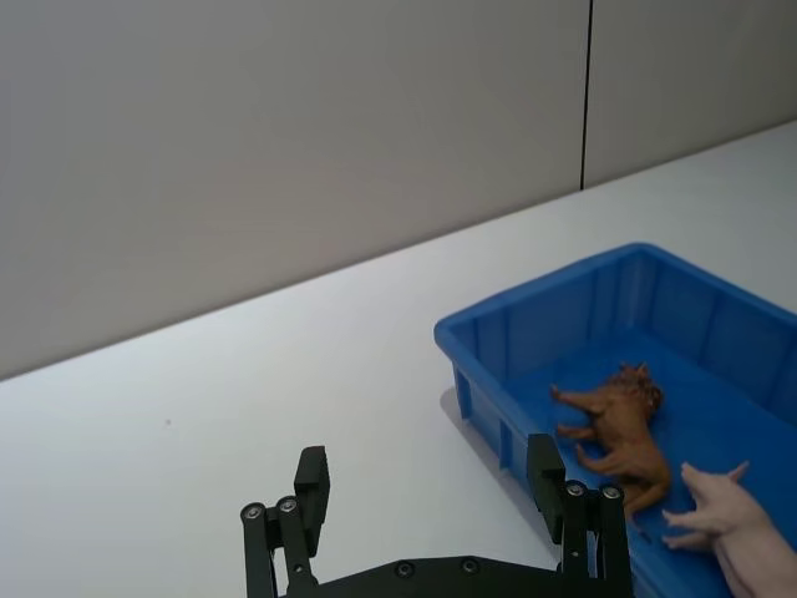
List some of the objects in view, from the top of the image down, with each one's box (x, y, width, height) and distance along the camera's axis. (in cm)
blue plastic bin: [435, 244, 362, 354]; 31.2 cm
brown lion figurine: [550, 364, 121, 154]; 27.6 cm
pink pig figurine: [663, 462, 134, 136]; 21.0 cm

